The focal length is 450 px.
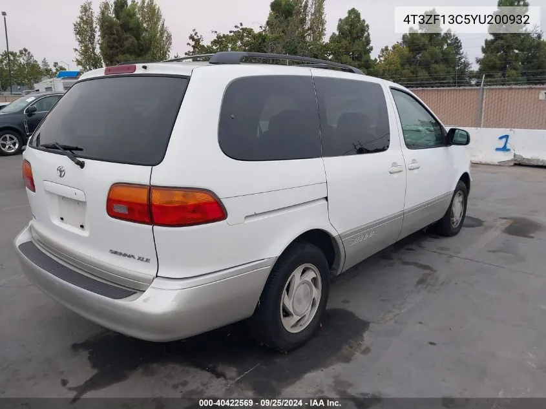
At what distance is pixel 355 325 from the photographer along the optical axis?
11.0 feet

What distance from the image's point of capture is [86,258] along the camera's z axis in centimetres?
261

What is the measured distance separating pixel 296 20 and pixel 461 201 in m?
22.6

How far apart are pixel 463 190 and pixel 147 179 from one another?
4.35 m

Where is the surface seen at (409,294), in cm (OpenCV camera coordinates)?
(118, 79, 390)

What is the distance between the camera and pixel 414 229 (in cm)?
442

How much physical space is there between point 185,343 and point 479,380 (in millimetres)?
1900

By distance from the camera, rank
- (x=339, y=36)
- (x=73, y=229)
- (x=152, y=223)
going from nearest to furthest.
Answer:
(x=152, y=223) → (x=73, y=229) → (x=339, y=36)

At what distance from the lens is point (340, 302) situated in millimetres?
3732

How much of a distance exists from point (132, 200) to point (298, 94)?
4.45 feet

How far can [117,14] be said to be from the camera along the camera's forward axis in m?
27.7

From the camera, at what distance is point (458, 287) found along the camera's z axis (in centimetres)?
403

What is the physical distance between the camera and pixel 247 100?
2674 mm

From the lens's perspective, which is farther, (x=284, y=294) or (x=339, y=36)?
(x=339, y=36)

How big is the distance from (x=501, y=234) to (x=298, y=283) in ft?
12.5

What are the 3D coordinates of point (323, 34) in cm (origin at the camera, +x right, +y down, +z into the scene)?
(439, -1482, 3912)

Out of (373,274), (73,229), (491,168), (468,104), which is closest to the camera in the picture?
(73,229)

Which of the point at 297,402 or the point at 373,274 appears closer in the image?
the point at 297,402

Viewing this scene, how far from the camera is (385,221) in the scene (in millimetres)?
3732

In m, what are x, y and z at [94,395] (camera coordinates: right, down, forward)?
(-1.02, 1.09, 2.56)

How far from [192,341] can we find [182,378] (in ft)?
1.39

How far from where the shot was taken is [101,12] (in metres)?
30.8

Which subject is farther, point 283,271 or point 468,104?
point 468,104
